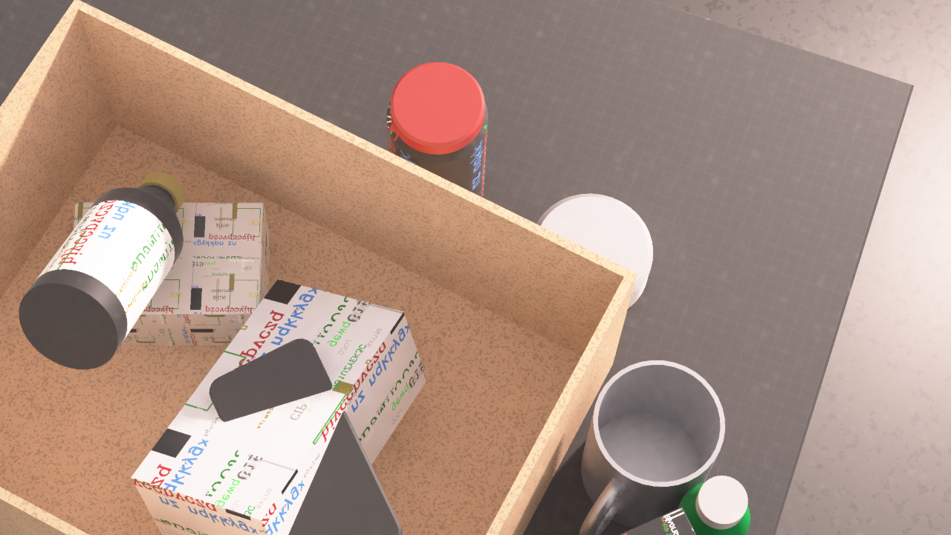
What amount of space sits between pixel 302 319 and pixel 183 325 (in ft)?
0.303

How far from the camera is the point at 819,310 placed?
1.370 metres

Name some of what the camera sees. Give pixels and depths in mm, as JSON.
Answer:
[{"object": "mug", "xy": [648, 443], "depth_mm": 1327}, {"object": "box", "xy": [287, 439], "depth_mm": 1198}]

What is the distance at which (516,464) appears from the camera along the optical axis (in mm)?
1321

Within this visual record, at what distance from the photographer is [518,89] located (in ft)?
4.689

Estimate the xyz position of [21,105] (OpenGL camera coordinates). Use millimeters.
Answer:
(-286, 102, -1241)

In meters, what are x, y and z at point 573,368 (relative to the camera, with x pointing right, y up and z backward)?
(0.067, -0.070, -1.347)

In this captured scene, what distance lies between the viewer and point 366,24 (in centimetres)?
144.6

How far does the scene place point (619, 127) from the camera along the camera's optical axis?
1.420 meters

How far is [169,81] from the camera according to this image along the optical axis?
1.284 metres

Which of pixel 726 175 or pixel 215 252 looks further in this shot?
pixel 726 175

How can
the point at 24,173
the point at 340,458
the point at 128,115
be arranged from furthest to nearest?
the point at 128,115 > the point at 24,173 > the point at 340,458

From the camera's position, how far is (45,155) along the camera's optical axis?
131.3 centimetres

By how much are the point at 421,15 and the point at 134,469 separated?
397mm

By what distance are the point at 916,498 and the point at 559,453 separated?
0.800m

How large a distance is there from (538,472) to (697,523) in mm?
103

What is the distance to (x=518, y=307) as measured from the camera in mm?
1329

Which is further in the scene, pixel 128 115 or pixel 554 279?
pixel 128 115
